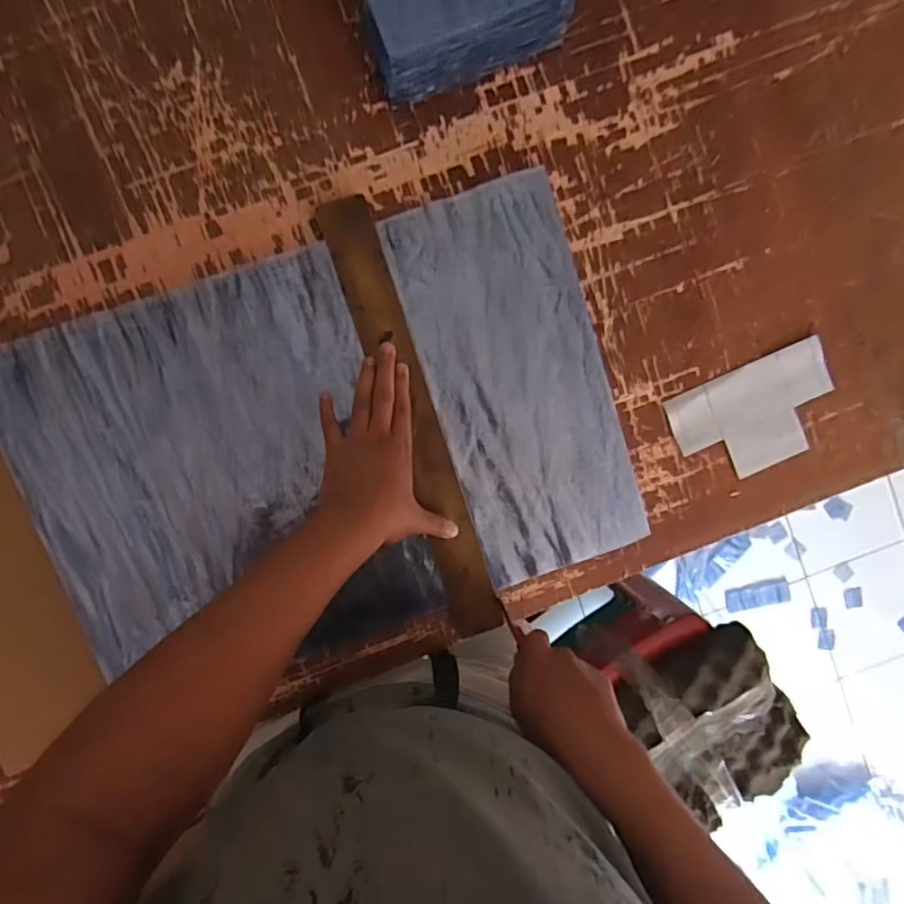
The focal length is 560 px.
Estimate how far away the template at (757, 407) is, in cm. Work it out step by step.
Edges: (679, 450), (832, 381)
True span: about 17.1 cm
Apparent span = sqrt((832 - 679)^2 + (450 - 381)^2) = 168 px
Distance from the camera = focal length * true span / apparent span = 560 * 17.1 / 168 = 57.0 cm
